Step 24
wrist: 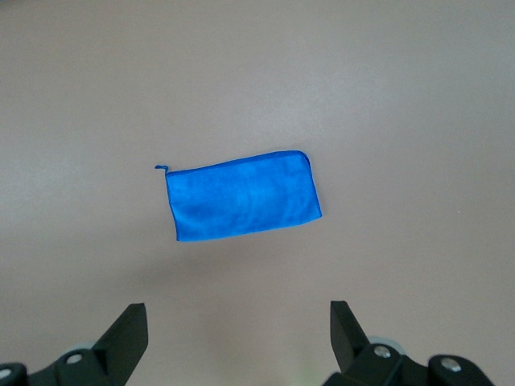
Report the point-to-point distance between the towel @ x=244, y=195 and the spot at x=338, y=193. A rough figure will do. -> ~19 centimetres.
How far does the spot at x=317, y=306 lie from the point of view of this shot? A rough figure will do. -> ~66 centimetres.
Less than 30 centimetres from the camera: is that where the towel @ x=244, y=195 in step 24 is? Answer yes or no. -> No.
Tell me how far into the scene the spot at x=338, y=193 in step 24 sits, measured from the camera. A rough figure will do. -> ~63 centimetres.
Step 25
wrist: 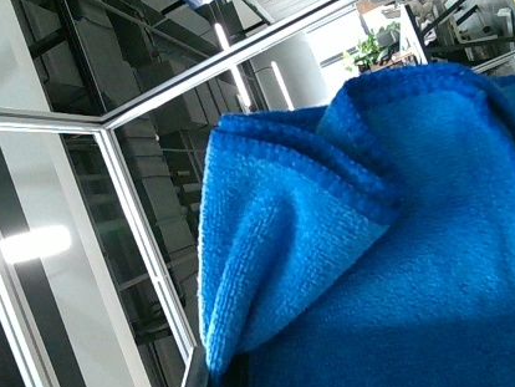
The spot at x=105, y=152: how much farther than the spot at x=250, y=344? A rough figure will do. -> ~120 centimetres.
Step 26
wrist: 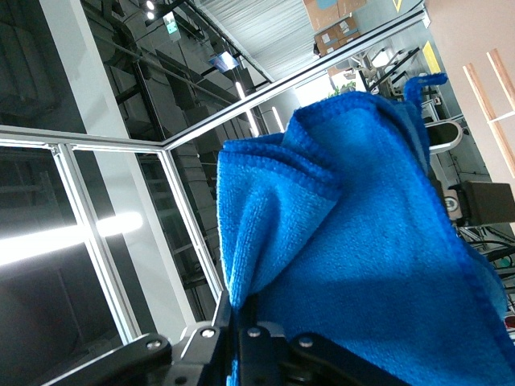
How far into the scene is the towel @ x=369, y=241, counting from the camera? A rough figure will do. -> ~14 centimetres.
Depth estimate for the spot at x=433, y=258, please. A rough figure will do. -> ~14 centimetres.
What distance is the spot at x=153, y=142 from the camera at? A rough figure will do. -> ~131 centimetres.
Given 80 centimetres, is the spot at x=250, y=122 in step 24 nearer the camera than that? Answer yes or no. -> Yes.
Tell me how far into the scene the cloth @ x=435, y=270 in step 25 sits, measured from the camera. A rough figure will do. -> ~14 centimetres.
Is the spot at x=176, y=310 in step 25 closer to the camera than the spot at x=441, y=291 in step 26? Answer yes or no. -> No.
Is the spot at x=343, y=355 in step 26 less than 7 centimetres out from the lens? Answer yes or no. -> No.
